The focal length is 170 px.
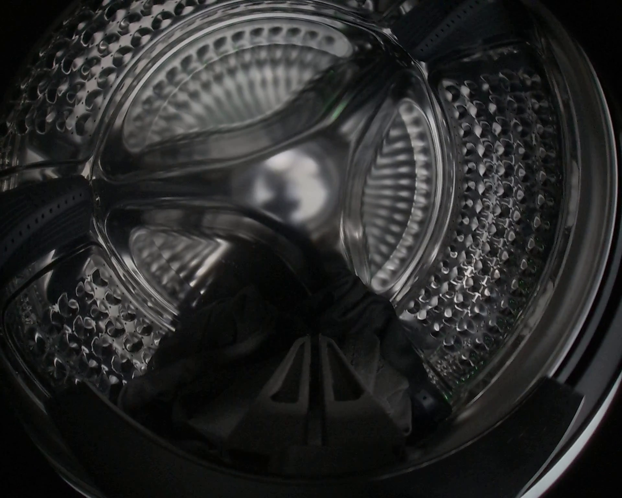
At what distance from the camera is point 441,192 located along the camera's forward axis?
232 millimetres

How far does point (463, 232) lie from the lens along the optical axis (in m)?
0.202

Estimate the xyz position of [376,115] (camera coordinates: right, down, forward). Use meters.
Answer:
(0.071, -0.143, 0.143)

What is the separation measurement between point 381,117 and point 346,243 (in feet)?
0.482

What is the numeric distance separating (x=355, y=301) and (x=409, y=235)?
178 millimetres

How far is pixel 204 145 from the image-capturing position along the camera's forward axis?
0.392 feet

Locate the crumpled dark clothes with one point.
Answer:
(214, 351)

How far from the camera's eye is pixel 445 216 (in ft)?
0.763

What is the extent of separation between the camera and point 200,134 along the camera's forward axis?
11.9 cm

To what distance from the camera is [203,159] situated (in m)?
0.121

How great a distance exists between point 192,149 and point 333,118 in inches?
5.13

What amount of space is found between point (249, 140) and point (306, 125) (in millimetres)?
49

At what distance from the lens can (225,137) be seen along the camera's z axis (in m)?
0.120

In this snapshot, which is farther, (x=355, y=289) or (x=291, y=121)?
(x=355, y=289)

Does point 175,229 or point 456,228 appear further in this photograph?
point 456,228

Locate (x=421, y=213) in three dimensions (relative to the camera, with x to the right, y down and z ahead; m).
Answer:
(0.197, -0.062, 0.262)

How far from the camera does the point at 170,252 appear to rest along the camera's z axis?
6.33 inches

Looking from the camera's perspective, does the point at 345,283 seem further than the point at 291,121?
Yes
